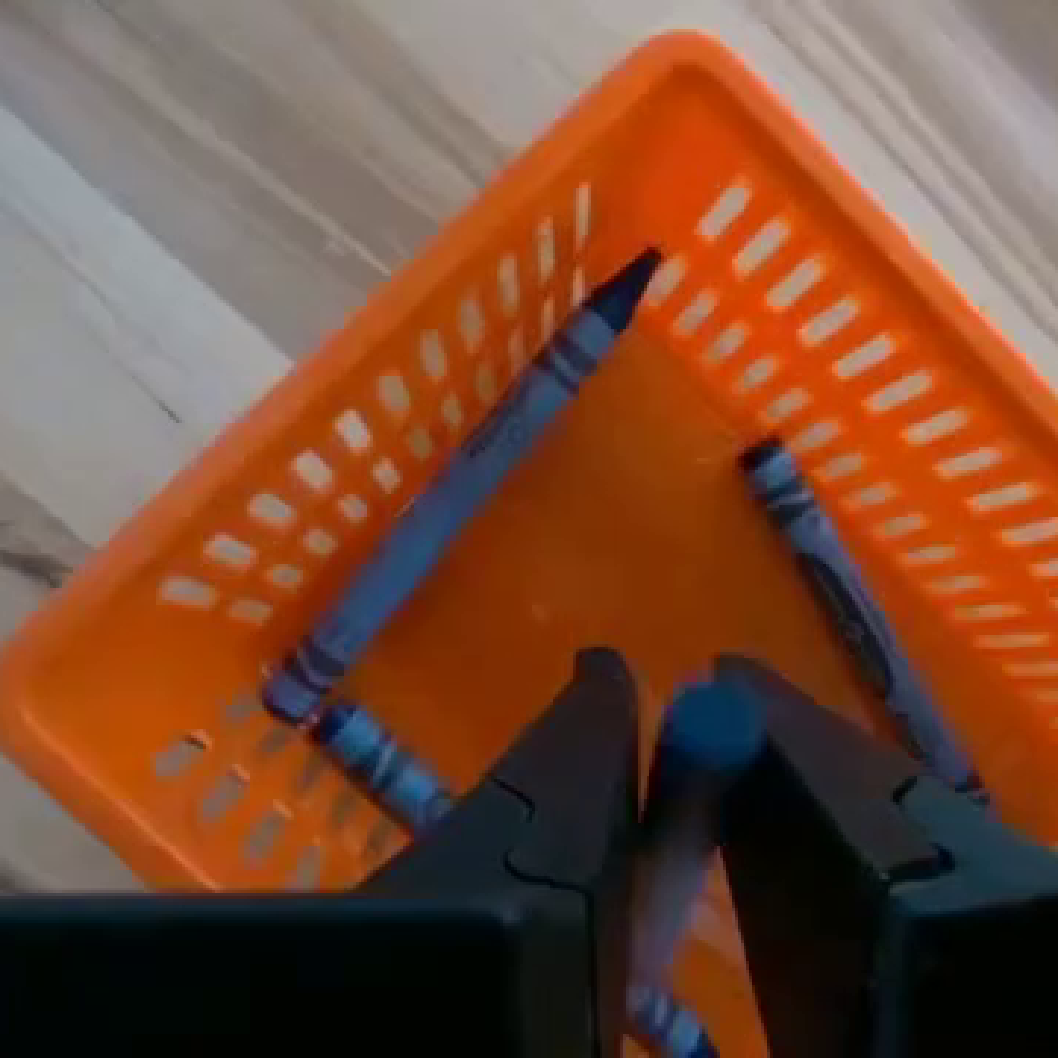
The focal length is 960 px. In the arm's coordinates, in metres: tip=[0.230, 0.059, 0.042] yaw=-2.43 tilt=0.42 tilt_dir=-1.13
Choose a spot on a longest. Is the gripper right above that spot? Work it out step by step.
Longest: at (462, 483)
Spot straight below the gripper: (618, 650)
Offset right in the picture: about -0.027 m
Offset up in the picture: about 0.027 m
Picture right, in the arm's axes = (cos(yaw), sin(yaw)) = (cos(-2.43), sin(-2.43)) = (-0.757, -0.653)
Picture up, in the arm's axes = (-sin(yaw), cos(yaw)) = (0.653, -0.757)
Move = offset right * picture right + offset up * picture up = -0.027 * (-0.757, -0.653) + 0.027 * (0.653, -0.757) = (0.038, -0.003) m
Goal = tip + move = (0.230, 0.059) + (0.038, -0.003) = (0.268, 0.056) m
Distance to move = sqrt(0.038^2 + (-0.003)^2) = 0.038 m
Lined up (within 0.02 m)? 0.038 >= 0.02, so no
